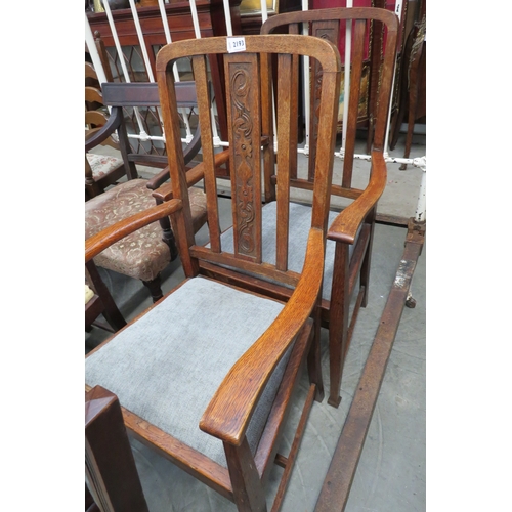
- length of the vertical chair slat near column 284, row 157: 0.47 meters
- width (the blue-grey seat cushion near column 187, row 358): 0.41 meters
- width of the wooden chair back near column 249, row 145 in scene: 0.39 meters
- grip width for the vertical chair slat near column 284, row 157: 0.04 meters
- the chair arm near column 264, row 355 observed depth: 0.75 meters
